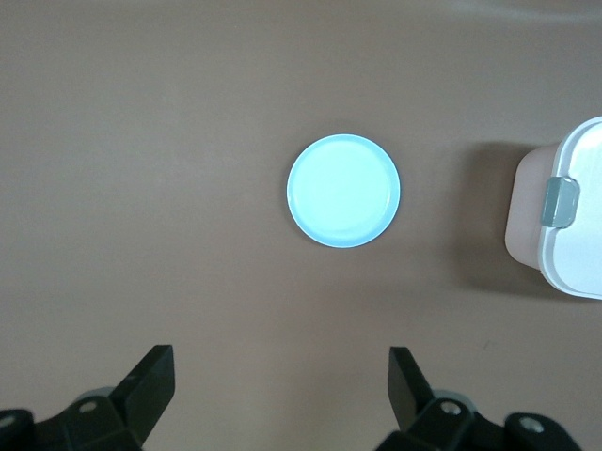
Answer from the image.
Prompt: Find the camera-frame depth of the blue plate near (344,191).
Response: 611 mm

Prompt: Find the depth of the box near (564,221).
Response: 465 mm

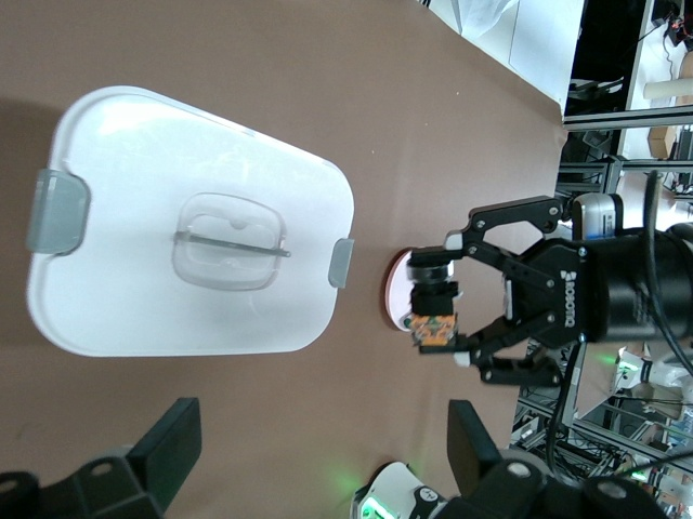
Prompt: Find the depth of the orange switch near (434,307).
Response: 334 mm

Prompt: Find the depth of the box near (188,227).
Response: 399 mm

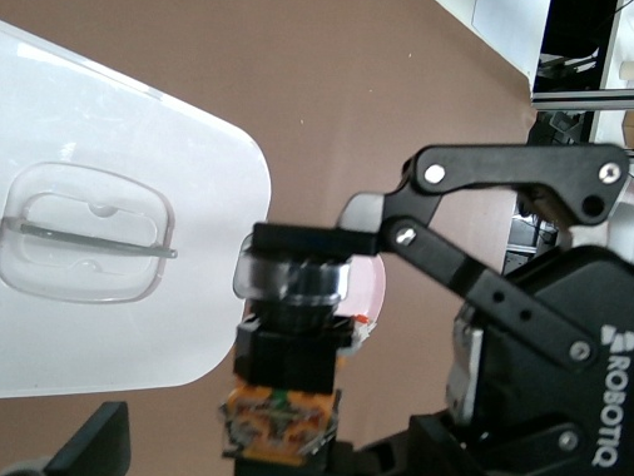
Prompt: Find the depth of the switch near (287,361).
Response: 139 mm

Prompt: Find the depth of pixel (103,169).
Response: 341 mm

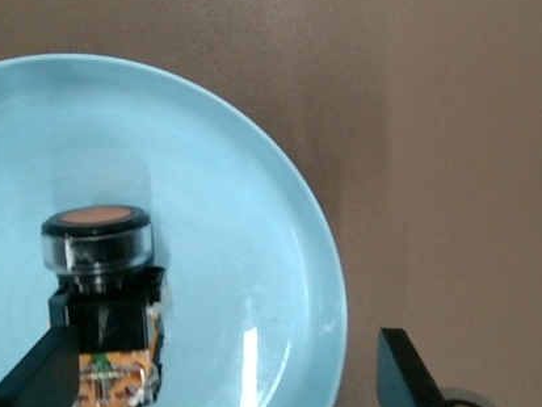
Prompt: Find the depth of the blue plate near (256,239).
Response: 191 mm

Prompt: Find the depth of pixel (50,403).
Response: 135 mm

